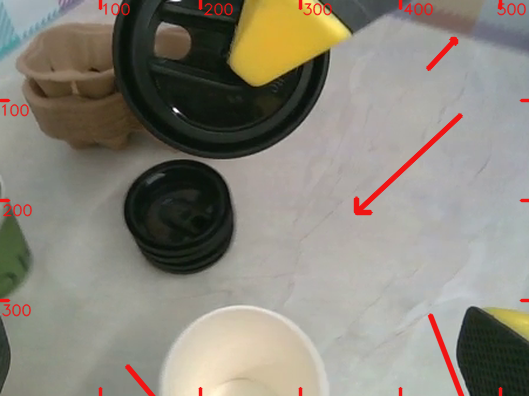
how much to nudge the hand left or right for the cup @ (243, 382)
1.0 centimeters right

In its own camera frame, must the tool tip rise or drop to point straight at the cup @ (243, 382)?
down

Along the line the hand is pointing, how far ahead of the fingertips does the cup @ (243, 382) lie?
17.0 centimeters

